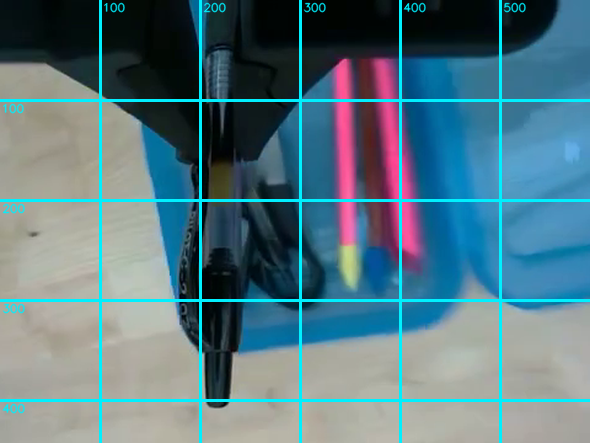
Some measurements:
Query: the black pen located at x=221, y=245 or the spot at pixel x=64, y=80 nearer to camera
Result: The black pen located at x=221, y=245
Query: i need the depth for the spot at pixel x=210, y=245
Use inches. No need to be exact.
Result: About 3 inches
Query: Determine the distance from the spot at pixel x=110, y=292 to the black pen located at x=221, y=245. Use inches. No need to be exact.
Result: About 7 inches
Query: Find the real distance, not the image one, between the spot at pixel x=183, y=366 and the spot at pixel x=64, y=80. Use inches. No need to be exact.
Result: About 7 inches
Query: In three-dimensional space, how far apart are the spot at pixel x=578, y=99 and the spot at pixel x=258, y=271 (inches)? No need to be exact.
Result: About 7 inches
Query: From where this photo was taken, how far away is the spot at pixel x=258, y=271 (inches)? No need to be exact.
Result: About 8 inches
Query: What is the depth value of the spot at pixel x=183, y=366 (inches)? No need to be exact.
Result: About 9 inches
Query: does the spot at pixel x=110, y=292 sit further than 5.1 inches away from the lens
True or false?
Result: True
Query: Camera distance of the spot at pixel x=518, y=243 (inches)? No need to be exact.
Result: About 8 inches
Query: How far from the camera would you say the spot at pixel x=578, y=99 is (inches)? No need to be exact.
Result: About 8 inches
